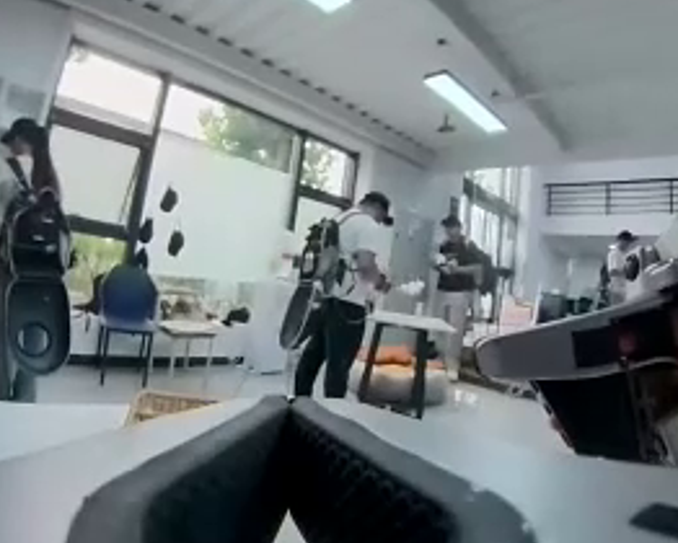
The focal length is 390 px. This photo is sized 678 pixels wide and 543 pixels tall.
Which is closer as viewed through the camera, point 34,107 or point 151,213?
point 34,107

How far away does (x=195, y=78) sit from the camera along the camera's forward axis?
3.129m

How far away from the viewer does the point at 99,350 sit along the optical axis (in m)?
2.561

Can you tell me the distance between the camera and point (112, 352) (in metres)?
2.669

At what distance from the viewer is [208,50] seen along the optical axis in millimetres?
2885

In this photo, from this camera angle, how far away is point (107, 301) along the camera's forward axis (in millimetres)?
2551

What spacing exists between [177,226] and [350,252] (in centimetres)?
180.7

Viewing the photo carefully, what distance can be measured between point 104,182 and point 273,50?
1891 millimetres

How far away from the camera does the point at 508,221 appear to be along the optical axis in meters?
5.430

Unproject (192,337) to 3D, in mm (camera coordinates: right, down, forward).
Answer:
(-1056, 506, 2747)

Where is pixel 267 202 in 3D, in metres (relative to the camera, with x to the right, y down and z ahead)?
(-0.748, -0.721, 4.032)

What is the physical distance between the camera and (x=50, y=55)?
207.3 centimetres

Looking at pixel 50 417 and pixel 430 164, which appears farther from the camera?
pixel 430 164

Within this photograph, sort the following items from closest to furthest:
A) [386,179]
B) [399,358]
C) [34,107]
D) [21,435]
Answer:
1. [21,435]
2. [34,107]
3. [399,358]
4. [386,179]

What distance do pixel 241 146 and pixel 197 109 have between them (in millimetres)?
595

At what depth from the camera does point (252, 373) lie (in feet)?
11.114

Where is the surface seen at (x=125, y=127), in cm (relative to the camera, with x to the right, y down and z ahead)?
(-179.5, -118.7, 283.2)

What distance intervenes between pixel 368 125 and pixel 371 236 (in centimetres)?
255.2

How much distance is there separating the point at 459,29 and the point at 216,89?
7.500 feet

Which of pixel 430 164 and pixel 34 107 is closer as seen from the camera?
pixel 34 107

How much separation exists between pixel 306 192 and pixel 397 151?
138.8 centimetres

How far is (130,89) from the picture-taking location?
2807mm

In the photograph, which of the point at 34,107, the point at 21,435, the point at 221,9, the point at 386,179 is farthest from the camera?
the point at 386,179
